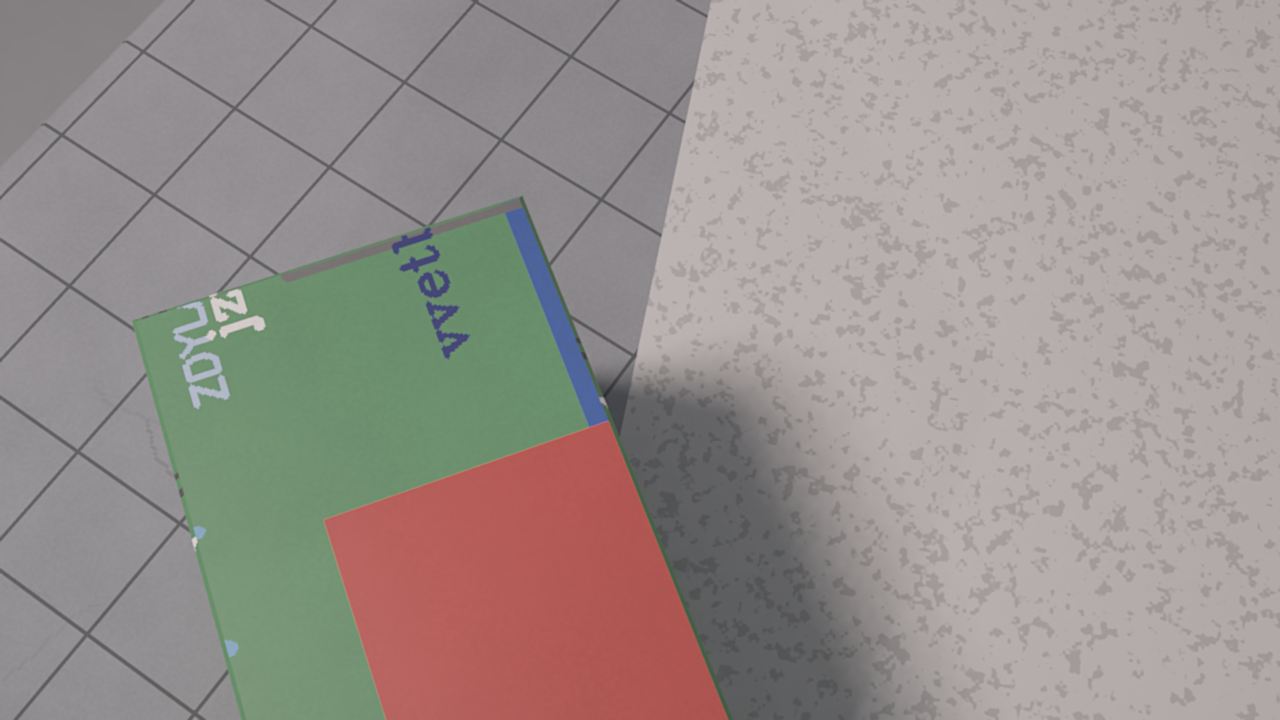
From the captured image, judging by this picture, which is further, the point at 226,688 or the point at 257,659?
the point at 226,688

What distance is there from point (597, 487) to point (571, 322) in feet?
0.094

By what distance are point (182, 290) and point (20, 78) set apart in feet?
3.484

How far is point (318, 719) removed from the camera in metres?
0.225

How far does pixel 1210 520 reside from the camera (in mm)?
319

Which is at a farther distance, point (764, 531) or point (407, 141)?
point (407, 141)

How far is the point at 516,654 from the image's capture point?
22.9 cm

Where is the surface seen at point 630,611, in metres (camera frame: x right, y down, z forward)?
(-0.001, 0.037, 0.232)

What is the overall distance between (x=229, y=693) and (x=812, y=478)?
0.405 feet

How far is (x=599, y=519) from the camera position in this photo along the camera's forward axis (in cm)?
23.8

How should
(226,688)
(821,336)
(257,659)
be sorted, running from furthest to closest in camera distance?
1. (821,336)
2. (226,688)
3. (257,659)

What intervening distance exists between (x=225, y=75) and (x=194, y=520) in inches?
6.14

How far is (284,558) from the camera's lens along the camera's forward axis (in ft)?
0.770

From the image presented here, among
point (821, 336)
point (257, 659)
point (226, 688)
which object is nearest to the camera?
point (257, 659)

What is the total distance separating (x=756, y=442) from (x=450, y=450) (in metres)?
0.099

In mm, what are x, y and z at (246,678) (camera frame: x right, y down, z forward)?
(-57, 46, 227)

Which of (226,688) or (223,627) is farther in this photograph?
(226,688)

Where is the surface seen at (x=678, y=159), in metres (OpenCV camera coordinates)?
(0.009, -0.045, 0.353)

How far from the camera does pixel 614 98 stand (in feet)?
1.180

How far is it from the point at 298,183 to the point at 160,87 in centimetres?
4.2

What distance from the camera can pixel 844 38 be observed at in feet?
1.204

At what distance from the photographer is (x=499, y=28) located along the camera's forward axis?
367mm

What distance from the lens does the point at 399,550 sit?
23.5 centimetres
